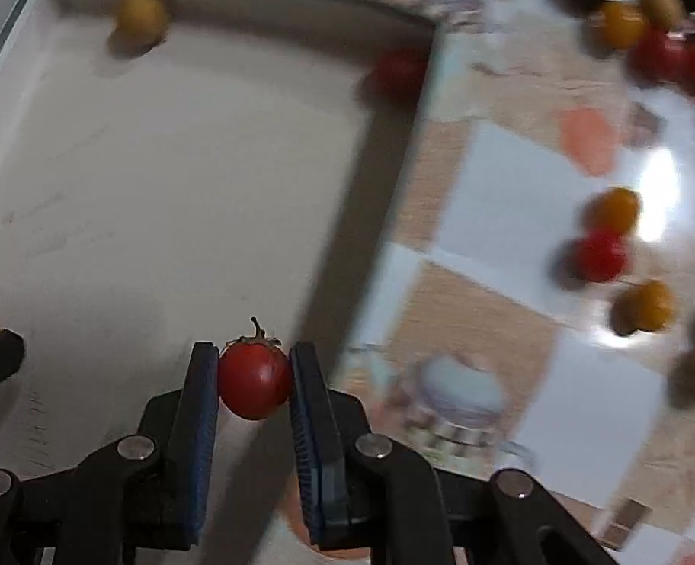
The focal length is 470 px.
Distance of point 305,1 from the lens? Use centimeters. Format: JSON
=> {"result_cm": 16.4}
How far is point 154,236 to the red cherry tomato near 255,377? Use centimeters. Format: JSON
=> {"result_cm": 10.6}
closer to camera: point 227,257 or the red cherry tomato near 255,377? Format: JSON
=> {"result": "red cherry tomato near 255,377"}
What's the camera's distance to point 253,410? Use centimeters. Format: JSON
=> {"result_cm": 11.1}
